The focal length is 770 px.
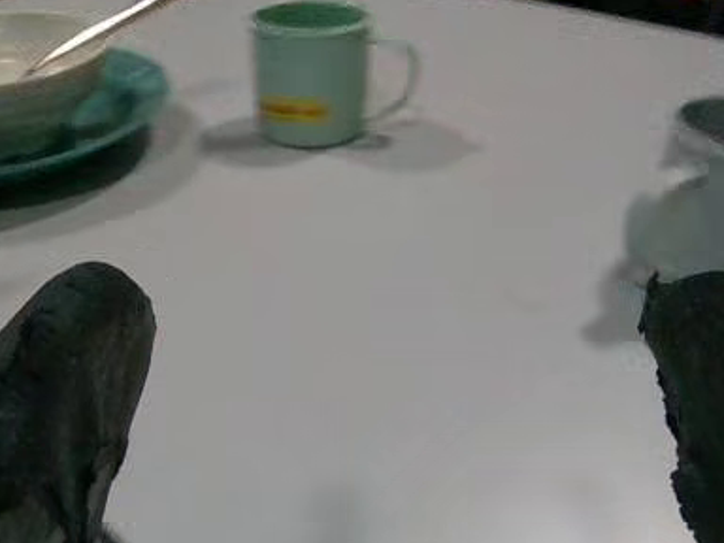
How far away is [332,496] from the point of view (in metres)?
0.258

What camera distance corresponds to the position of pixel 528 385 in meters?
0.303

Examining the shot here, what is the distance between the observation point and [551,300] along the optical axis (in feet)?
1.139

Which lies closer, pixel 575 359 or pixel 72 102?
pixel 575 359

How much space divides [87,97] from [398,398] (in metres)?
0.286

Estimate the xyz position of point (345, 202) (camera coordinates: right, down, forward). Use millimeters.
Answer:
(-9, -37, 420)

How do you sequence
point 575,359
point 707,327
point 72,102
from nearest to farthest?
point 707,327, point 575,359, point 72,102

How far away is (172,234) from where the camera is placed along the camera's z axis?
1.284 feet

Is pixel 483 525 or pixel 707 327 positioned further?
pixel 483 525

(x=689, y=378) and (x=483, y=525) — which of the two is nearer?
(x=689, y=378)

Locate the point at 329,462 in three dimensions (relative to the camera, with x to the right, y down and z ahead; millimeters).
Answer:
(-12, 67, 269)

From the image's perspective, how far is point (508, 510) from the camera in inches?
10.03

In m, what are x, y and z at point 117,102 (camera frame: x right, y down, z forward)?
(-0.159, -0.109, 0.491)

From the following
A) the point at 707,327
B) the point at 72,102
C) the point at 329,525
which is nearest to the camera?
the point at 707,327

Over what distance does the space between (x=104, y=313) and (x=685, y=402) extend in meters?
0.069

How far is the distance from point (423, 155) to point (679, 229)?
18.1 centimetres

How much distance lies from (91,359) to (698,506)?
7.0 cm

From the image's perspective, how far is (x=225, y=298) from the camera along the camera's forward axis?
34.8 centimetres

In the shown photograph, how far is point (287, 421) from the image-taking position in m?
0.284

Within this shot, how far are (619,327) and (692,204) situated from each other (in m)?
0.060

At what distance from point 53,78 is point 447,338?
25.9cm

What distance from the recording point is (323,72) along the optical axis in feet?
1.477

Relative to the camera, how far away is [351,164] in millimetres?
458
